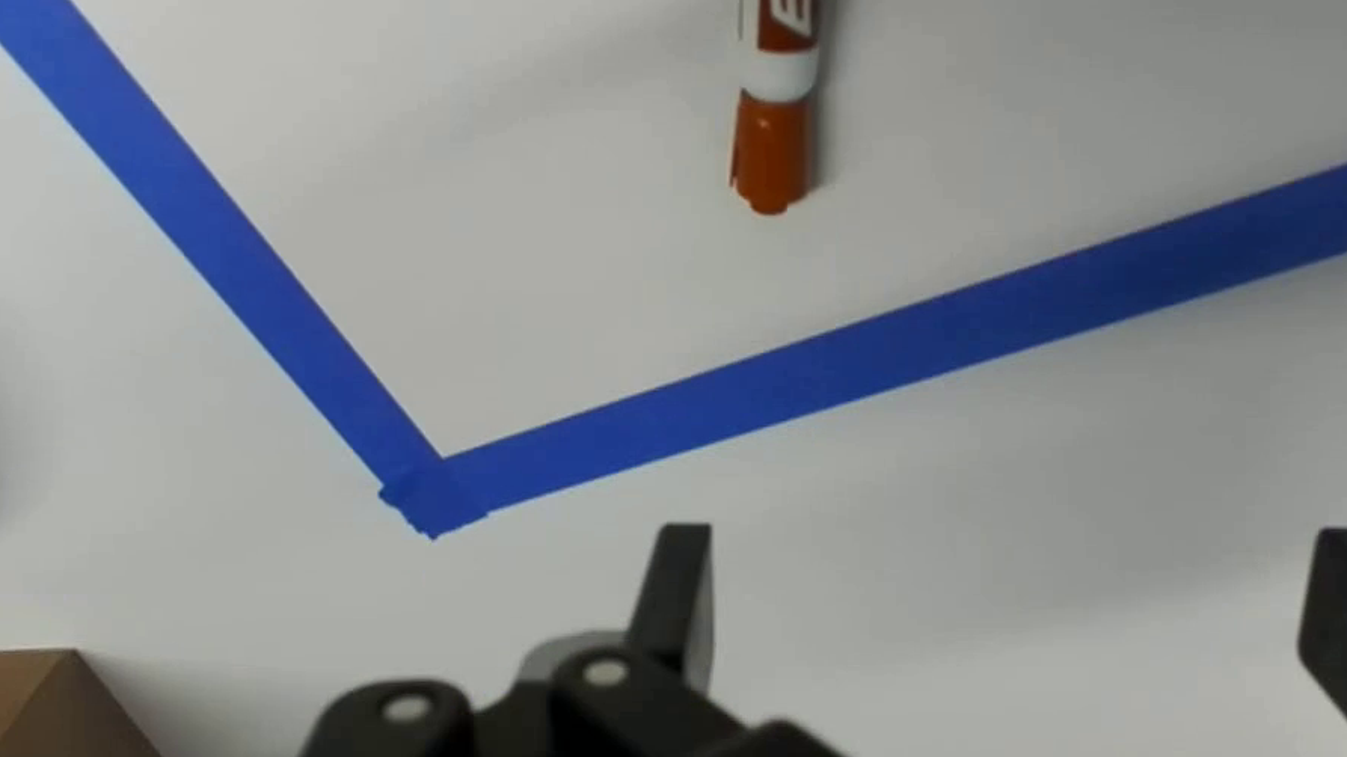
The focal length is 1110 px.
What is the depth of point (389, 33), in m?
0.248
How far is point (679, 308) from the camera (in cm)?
29.0
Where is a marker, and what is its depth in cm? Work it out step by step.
Location: (777, 125)
Opposite edges: (741, 52), (818, 55)
Size in pixels = √((818 − 741)² + (55 − 52)²) = 77 px
Physical size ≈ 1.6 cm
Depth = focal length × physical size / size in pixels = 1110 × 1.6 / 77 = 23.1 cm
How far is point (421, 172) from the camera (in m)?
0.269
